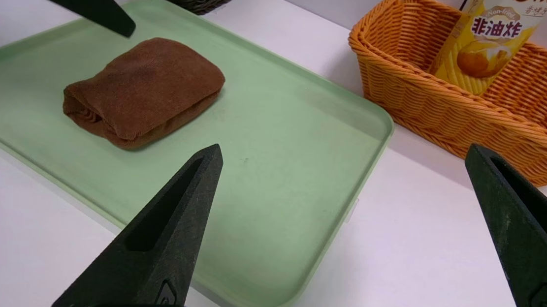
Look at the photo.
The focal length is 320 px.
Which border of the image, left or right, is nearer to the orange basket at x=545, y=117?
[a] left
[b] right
b
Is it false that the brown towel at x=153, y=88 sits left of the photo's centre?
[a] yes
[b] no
b
